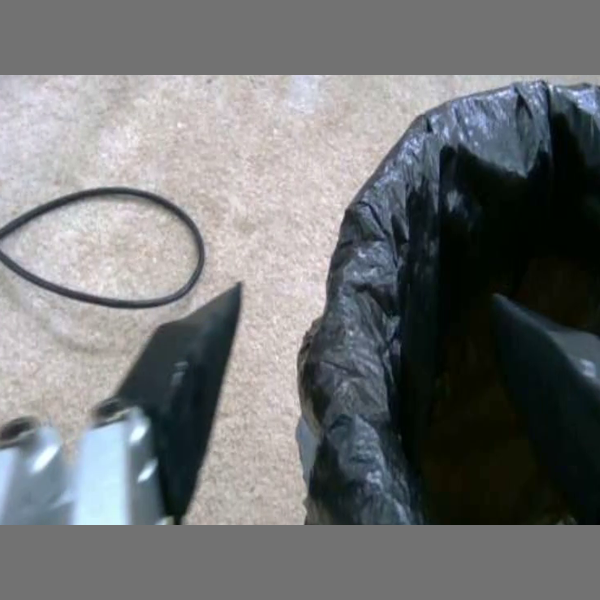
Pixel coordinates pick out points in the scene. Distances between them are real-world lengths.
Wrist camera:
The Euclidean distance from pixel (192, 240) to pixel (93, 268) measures 10.3 centimetres.
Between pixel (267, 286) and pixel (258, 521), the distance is 19.5 centimetres.
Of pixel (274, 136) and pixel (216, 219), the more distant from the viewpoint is pixel (274, 136).
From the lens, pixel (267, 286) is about 45.3 centimetres away.
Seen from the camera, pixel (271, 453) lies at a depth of 35.7 centimetres.
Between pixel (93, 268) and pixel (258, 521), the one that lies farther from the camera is pixel (93, 268).
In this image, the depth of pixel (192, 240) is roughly 47.3 centimetres.
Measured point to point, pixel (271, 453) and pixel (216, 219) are 23.5 centimetres apart.
